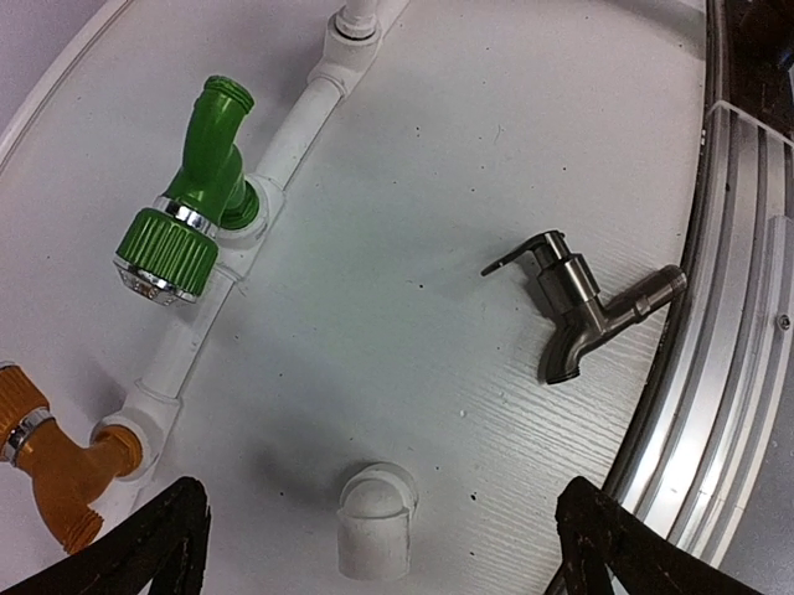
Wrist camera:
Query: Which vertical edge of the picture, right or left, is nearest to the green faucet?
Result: left
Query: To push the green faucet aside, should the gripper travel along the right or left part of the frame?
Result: left
